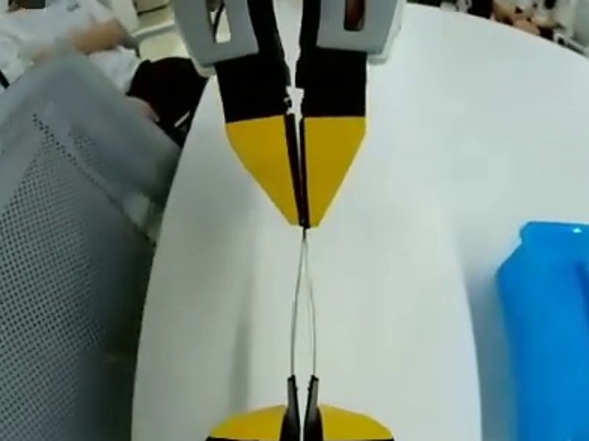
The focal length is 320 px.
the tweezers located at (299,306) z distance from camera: 0.194 m
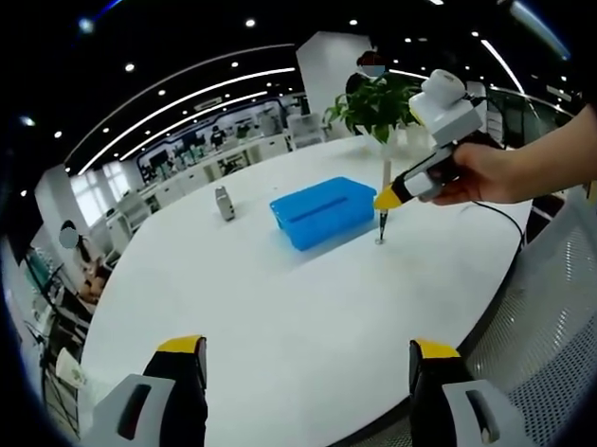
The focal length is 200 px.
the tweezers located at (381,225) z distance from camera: 0.276 m
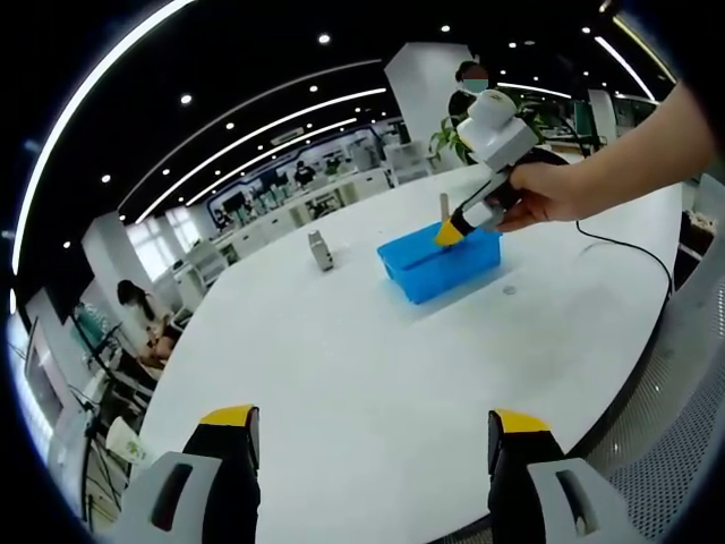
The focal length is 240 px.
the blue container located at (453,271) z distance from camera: 0.310 m
